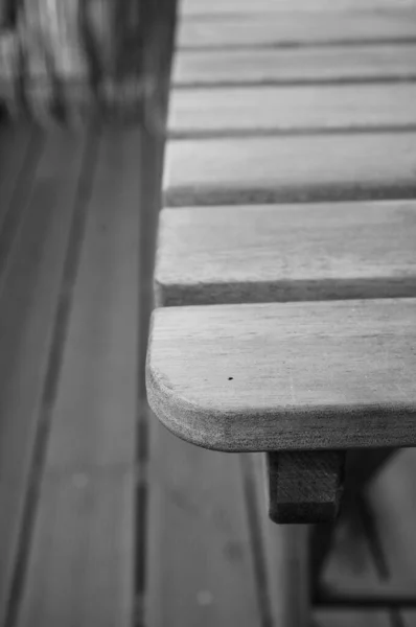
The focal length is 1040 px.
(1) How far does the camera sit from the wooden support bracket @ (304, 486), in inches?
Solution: around 15.1 inches
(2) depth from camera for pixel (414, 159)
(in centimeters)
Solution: around 44.4 centimeters
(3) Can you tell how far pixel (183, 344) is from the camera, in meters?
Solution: around 0.366 meters
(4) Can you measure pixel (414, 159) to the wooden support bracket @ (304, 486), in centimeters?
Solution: around 15.3 centimeters
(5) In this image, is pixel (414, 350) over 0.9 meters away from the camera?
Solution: nope
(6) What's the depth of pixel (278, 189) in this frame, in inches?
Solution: around 16.9 inches
